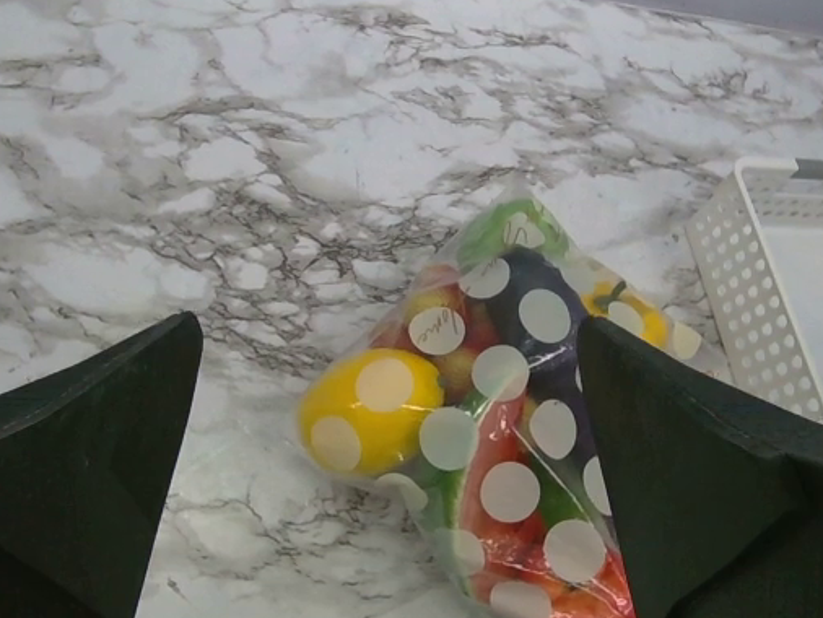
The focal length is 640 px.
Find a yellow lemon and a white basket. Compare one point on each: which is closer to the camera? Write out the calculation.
Yellow lemon: at (363, 413), depth: about 31.4 cm
White basket: at (810, 249), depth: about 58.0 cm
Depths: 31.4 < 58.0
Answer: yellow lemon
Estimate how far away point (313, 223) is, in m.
0.475
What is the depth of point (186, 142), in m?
0.481
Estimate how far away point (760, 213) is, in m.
0.558
